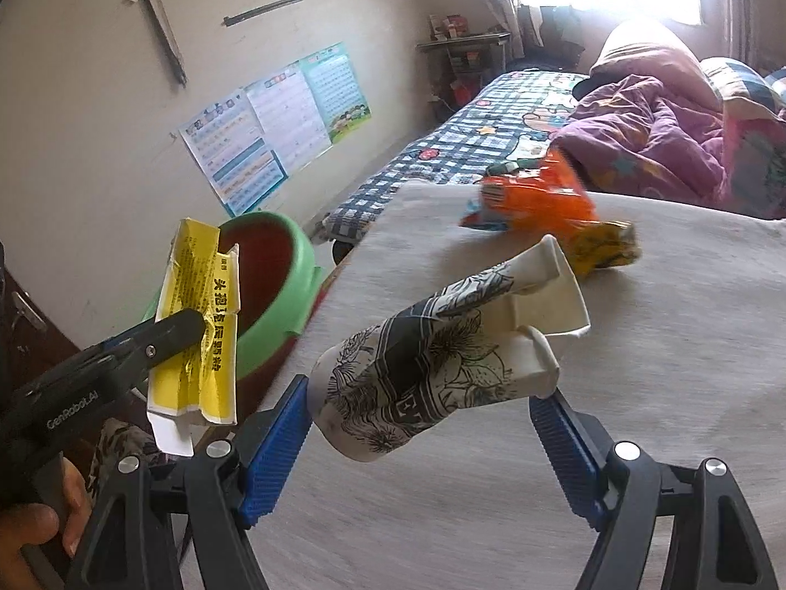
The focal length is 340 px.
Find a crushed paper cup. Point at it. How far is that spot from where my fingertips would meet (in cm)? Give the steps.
Where the fingertips would meet: at (425, 388), depth ~ 12.9 cm
Crushed paper cup: at (449, 359), depth ~ 9.5 cm
Forward = object depth - fingertip depth = 9.5 - 12.9 = -3.4 cm
Right of the fingertips ~ 0.7 cm
Down from the fingertips ~ -1.8 cm
Distance = sqrt(forward**2 + right**2 + down**2) = sqrt((-3.4)**2 + 0.7**2 + (-1.8)**2) = 3.9 cm
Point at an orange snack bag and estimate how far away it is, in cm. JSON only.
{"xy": [539, 196], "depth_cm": 27.4}
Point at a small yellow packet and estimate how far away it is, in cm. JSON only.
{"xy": [604, 246], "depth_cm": 23.8}
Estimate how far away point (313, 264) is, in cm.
30.6
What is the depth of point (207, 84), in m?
1.091
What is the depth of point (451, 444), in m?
0.198
